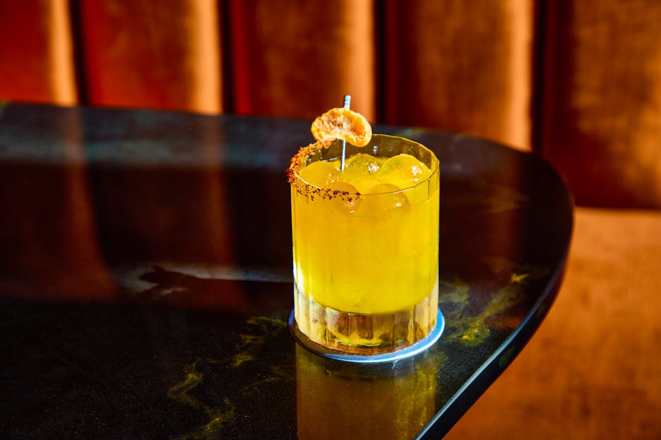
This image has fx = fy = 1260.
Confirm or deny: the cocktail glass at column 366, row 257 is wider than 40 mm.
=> Yep.
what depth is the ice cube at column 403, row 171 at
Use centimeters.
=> 71.9 cm.
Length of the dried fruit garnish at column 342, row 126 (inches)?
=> 1.3 in.
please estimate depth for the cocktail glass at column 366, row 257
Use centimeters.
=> 70.8 cm.
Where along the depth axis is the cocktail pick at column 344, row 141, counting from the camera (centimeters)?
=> 73.0 cm.
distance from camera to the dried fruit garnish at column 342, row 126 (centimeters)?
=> 72.5 cm.
